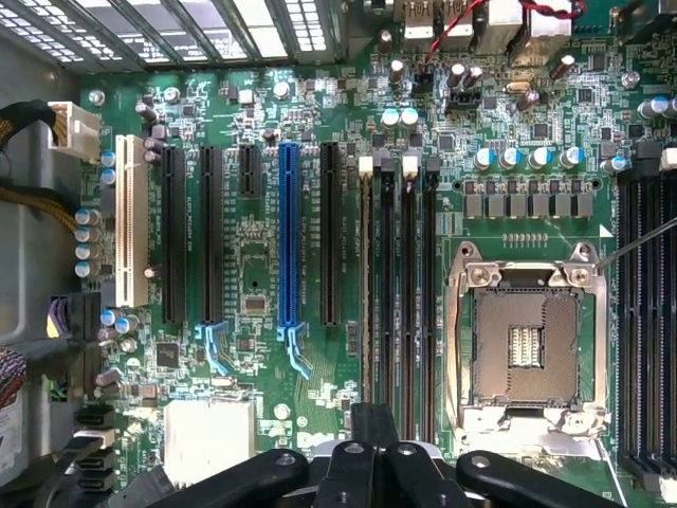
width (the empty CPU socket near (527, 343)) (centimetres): 4.8
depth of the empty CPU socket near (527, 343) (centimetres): 20.4
